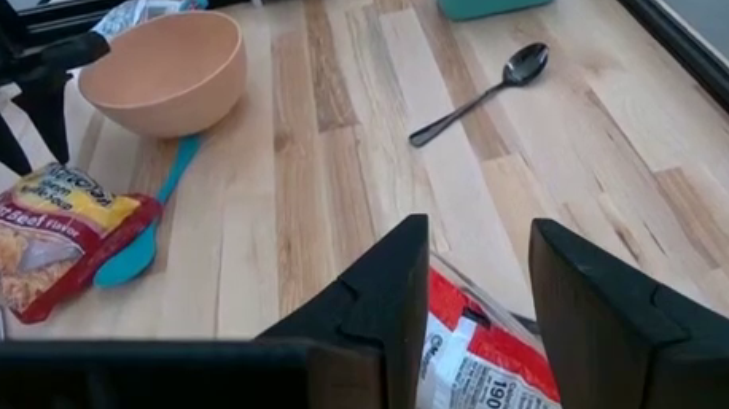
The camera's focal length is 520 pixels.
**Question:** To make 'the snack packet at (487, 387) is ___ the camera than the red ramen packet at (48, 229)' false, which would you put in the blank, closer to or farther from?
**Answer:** farther from

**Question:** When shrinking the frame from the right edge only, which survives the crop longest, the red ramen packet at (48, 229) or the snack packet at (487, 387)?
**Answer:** the red ramen packet

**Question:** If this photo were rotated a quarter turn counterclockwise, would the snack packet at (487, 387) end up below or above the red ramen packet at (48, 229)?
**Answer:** above

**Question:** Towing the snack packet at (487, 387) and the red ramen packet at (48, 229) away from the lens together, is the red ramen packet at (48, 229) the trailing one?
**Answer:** no

